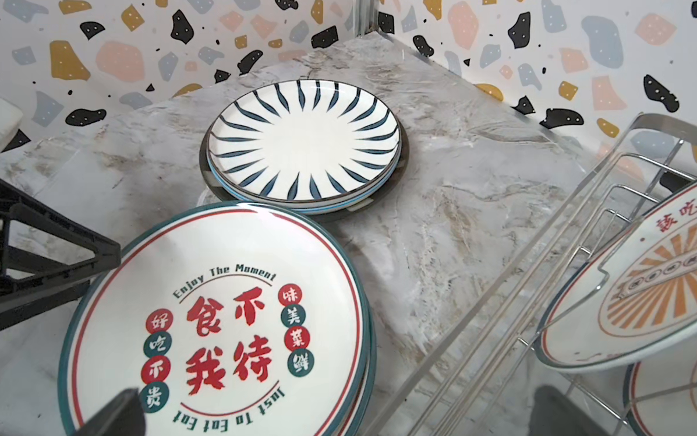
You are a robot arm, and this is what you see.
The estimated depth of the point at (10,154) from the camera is 0.433 m.
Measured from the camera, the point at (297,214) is 0.327 m away.
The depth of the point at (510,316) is 0.326 m.
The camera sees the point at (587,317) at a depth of 0.273 m.
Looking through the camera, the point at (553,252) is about 0.369 m away.
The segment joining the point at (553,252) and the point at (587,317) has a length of 0.105 m.
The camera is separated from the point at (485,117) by 0.504 m.
